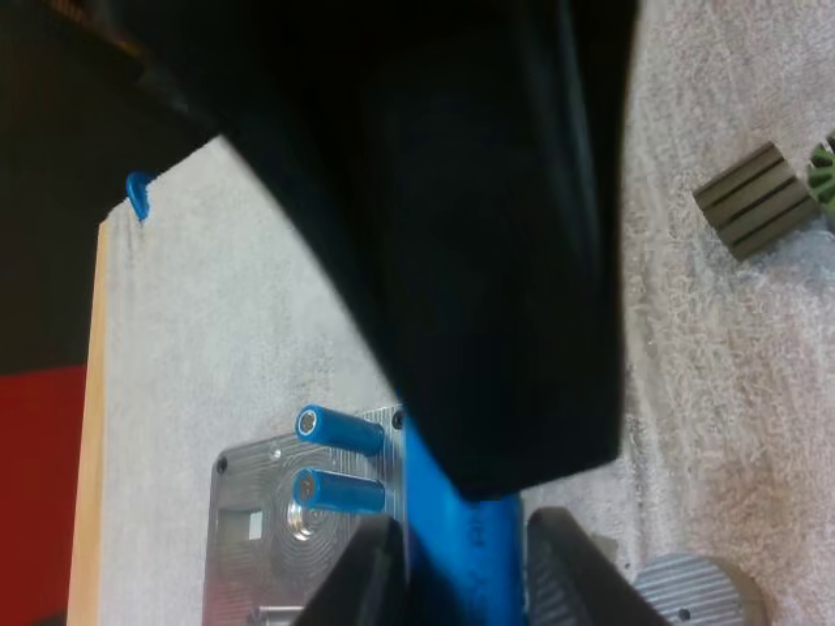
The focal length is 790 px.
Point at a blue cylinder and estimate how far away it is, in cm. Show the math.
Pixel: (322, 427)
Opposite edges: (336, 446), (344, 414)
Size in the image = √((344 − 336)² + (446 − 414)²) = 33 px
Real size ≈ 1.6 cm
Distance = focal length × real size ÷ size in the image = 790 × 1.6 ÷ 33 = 38.3 cm
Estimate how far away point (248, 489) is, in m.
0.466
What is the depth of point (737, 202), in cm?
35.1
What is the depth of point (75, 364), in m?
1.052
